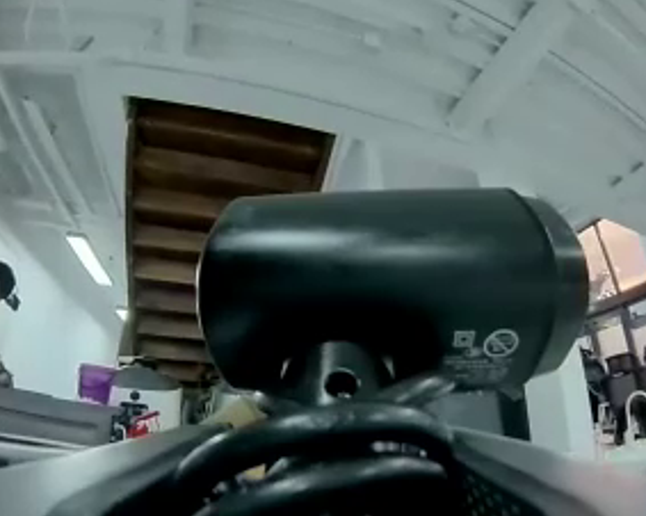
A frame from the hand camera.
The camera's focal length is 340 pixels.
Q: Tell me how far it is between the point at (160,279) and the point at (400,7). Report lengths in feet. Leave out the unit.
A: 7.6
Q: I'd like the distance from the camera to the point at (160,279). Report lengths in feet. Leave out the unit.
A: 7.9
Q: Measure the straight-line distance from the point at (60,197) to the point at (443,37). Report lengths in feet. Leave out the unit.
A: 9.6
